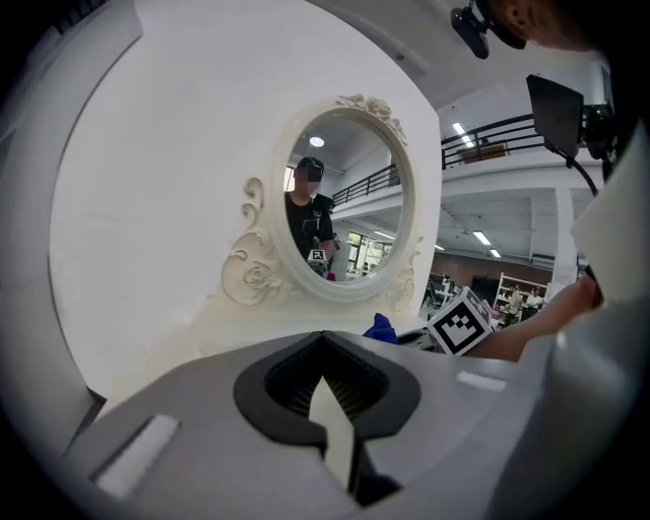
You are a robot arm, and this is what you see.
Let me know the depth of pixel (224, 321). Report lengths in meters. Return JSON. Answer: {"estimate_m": 0.293}
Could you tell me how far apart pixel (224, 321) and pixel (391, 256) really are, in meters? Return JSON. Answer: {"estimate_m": 0.547}
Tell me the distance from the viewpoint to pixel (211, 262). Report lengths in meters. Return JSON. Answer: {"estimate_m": 0.348}
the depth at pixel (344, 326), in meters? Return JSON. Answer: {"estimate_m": 0.397}
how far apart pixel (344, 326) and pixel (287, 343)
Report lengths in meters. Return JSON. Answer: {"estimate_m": 0.352}
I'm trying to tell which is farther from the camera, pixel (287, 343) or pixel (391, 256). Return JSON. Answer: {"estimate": "pixel (391, 256)"}
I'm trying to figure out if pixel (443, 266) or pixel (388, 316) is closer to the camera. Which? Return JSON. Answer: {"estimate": "pixel (388, 316)"}
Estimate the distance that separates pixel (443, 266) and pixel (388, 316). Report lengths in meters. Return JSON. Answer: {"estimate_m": 4.934}
